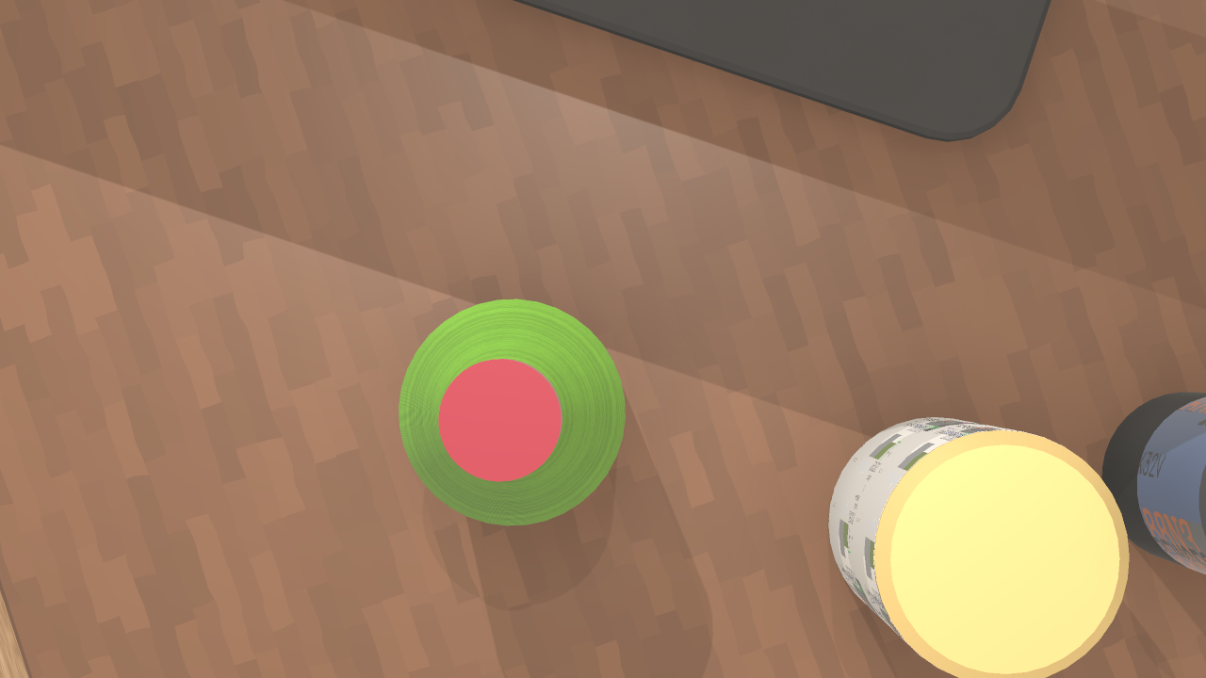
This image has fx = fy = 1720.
Depth reading at the can near (981, 546)? 49.5 centimeters
Is the point at (417, 579) more than 110 centimeters from where the picture was taken? Answer yes or no. no
Give the depth of the bottle near (512, 411) relative to the camera. 42.0 centimeters
How far is the can near (981, 546) away from the bottle near (512, 411)? 15.7 centimeters
Quick one: depth of the point at (530, 501)? 46.2 centimeters
